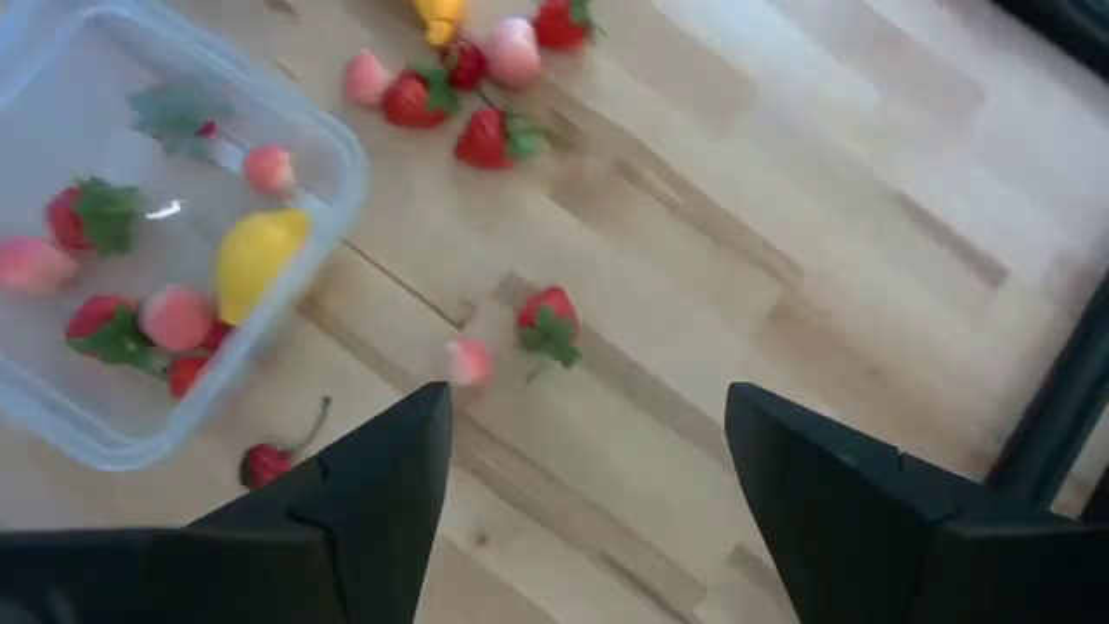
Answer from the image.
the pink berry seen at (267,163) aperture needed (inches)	0.9
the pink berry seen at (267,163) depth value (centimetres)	27.9
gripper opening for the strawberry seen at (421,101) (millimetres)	38
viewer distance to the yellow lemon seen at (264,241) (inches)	10.2
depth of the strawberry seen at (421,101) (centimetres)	28.7
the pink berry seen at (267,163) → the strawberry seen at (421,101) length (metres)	0.083
